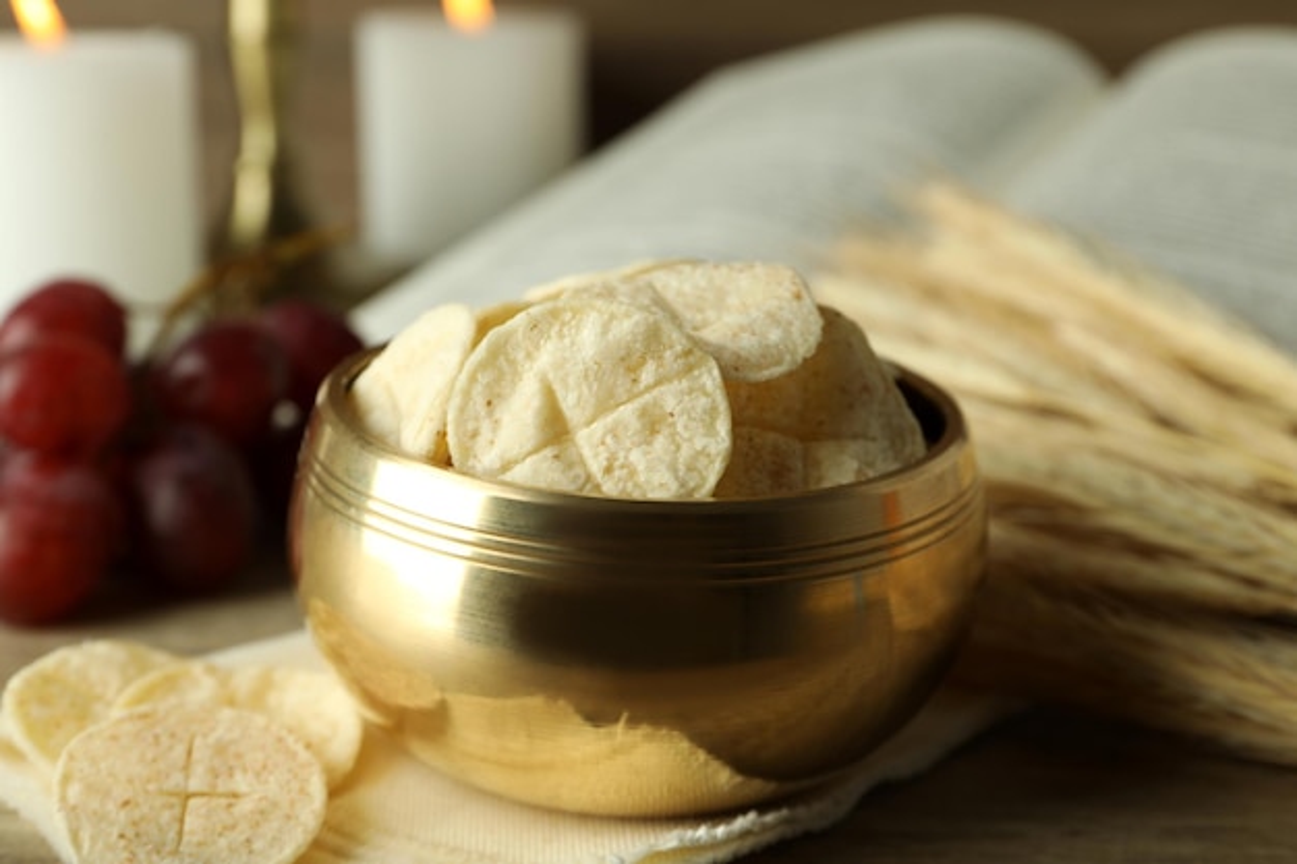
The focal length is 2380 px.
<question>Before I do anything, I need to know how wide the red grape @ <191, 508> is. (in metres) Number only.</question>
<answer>0.020</answer>
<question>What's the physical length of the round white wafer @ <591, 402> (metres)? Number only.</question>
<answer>0.033</answer>
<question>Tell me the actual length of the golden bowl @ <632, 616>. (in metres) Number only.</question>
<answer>0.081</answer>
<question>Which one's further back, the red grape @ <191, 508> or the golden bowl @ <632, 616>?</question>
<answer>red grape</answer>
